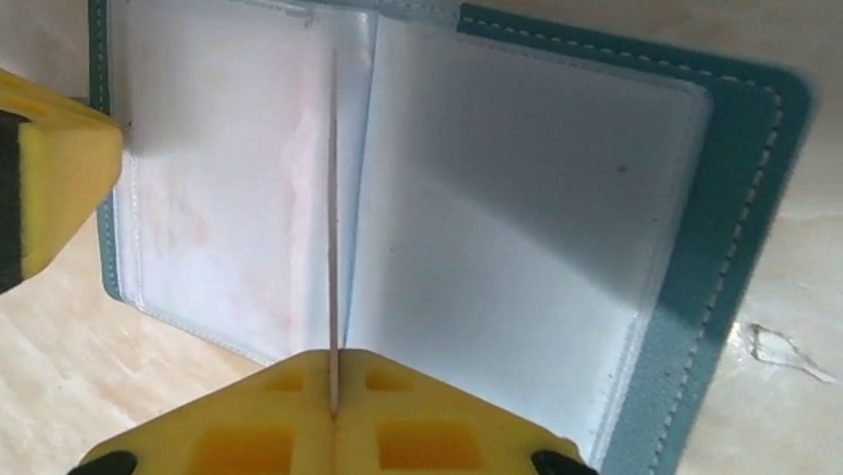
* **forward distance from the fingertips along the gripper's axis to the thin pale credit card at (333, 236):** 50 millimeters
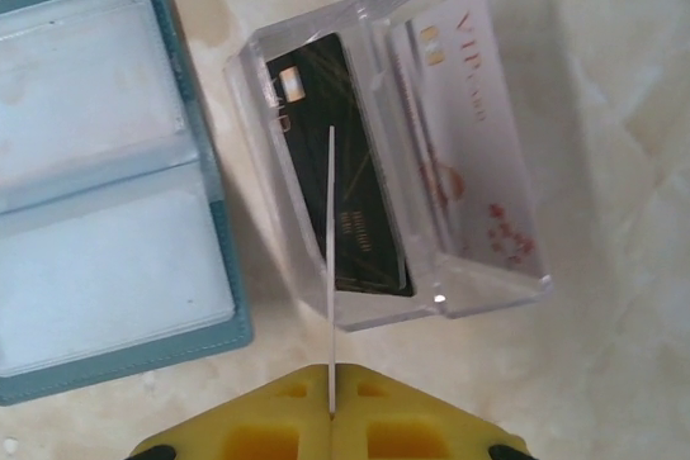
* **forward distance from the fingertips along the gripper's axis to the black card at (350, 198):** 85 millimeters
